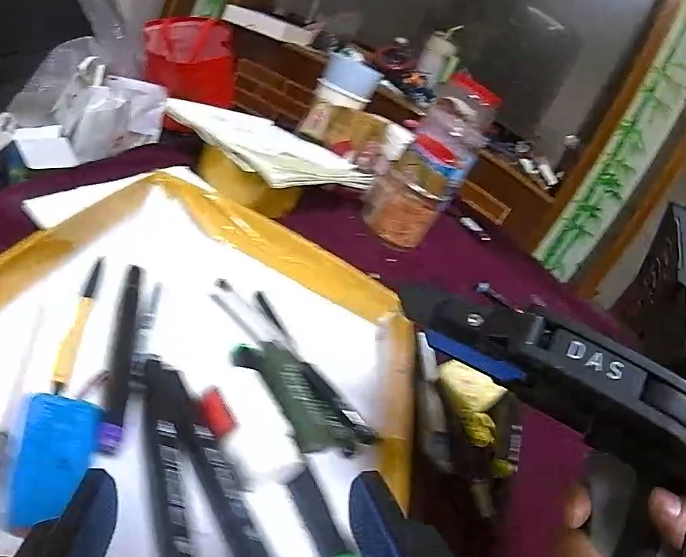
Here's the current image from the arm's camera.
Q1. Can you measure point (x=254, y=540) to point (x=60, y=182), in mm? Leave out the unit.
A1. 329

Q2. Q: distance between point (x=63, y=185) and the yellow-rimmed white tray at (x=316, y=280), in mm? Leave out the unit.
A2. 229

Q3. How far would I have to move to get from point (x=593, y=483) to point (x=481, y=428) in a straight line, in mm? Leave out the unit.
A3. 189

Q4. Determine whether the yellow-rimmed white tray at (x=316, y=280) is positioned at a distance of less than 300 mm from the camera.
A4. no

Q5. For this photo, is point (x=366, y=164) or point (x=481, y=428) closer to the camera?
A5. point (x=481, y=428)

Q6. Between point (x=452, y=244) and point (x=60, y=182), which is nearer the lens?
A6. point (x=60, y=182)

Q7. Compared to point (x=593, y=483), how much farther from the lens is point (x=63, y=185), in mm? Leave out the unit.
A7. 177

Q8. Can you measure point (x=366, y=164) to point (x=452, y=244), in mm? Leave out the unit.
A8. 203

